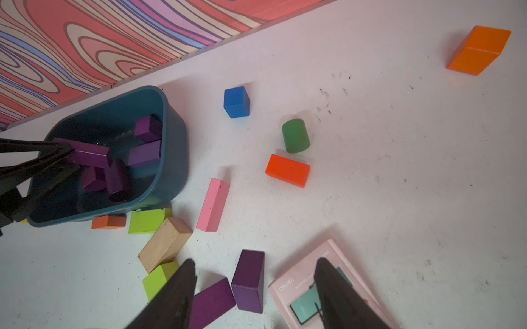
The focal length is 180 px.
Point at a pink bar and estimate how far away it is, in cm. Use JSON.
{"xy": [218, 187], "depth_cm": 23.3}
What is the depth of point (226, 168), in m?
0.271
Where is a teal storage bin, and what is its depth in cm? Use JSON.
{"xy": [103, 125], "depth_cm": 32.6}
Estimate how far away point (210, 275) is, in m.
0.234
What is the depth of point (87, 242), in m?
0.307
